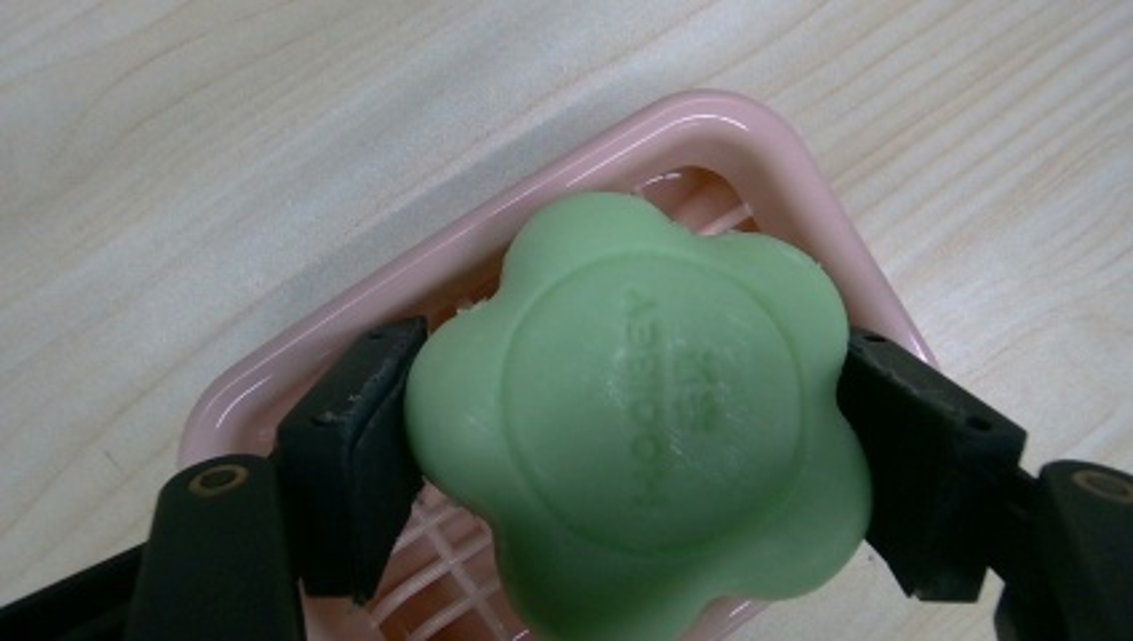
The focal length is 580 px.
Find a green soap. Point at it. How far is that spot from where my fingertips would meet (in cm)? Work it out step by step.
Where the fingertips would meet: pixel (616, 359), depth ≈ 11.4 cm
Green soap: pixel (626, 423), depth ≈ 6.9 cm
Ahead = object depth - fingertip depth = 6.9 - 11.4 = -4.5 cm
Right of the fingertips ≈ -0.2 cm
Down from the fingertips ≈ 0.5 cm
Distance = sqrt(ahead^2 + right^2 + down^2) = sqrt((-4.5)^2 + (-0.2)^2 + 0.5^2) = 4.5 cm
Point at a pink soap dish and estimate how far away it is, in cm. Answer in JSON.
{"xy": [706, 153], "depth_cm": 10.7}
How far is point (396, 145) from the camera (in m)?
0.13
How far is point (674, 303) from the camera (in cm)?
7.0
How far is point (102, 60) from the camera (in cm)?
12.2
